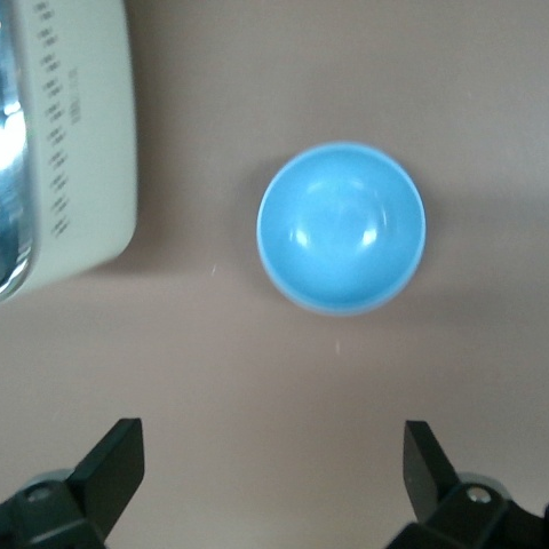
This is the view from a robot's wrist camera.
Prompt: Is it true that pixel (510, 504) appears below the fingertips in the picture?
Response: Yes.

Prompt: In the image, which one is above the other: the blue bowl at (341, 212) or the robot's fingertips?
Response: In the image, the blue bowl at (341, 212) is above the robot's fingertips.

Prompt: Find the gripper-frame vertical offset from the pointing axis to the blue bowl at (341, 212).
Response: In the tool frame, the up-or-down offset from the tool line to the blue bowl is 101 mm up.

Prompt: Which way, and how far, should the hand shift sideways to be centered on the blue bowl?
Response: The lateral move that lines the hand up with the blue bowl is 46 mm to the right.

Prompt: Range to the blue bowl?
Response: The blue bowl has a depth from the camera of 392 mm.

